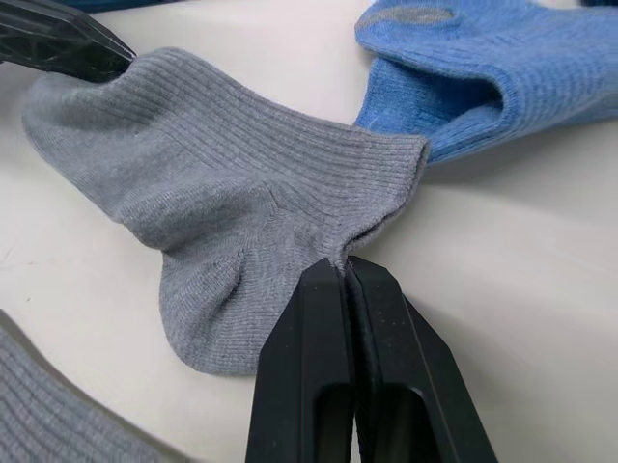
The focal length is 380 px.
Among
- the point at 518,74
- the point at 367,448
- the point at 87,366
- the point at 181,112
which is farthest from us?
the point at 181,112

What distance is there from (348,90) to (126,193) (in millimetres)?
95

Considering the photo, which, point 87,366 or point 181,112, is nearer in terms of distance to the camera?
point 87,366

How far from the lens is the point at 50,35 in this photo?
170mm

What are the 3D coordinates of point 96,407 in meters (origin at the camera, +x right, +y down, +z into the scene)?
(-0.065, 0.054, 0.113)

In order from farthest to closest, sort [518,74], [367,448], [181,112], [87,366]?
[181,112]
[87,366]
[518,74]
[367,448]

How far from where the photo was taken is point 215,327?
4.18 inches

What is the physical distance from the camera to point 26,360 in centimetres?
12.6

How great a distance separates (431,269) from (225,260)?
0.199 feet

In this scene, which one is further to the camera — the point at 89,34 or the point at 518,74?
the point at 89,34

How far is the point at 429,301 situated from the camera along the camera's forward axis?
10.5 centimetres

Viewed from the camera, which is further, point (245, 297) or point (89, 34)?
point (89, 34)

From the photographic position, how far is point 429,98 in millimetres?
117

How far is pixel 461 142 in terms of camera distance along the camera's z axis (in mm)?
99

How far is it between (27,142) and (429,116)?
0.612 ft

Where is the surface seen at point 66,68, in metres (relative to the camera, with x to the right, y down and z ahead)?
(-0.119, -0.078, 0.181)

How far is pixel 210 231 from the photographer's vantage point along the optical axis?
0.120 m

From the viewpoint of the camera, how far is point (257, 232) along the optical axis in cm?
11.6

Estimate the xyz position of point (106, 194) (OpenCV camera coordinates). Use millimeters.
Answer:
(-77, -13, 143)

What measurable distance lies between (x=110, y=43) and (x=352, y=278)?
0.560ft

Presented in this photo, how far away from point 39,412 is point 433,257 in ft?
0.423

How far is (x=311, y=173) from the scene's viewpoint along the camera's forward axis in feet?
0.396

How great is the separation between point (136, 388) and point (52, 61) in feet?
0.531
